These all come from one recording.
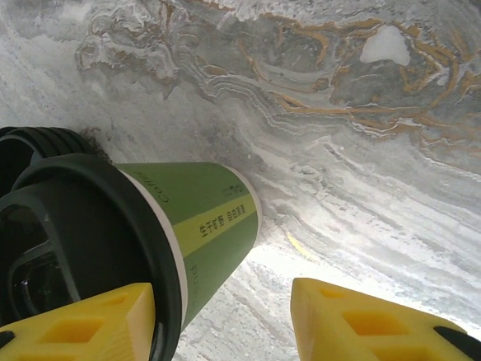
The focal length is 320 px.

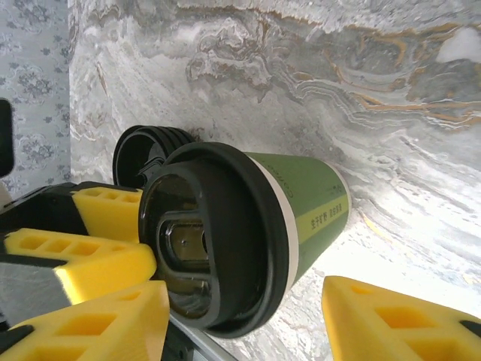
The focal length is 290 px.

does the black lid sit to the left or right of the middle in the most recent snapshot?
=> left
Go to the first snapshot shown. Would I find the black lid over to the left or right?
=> left
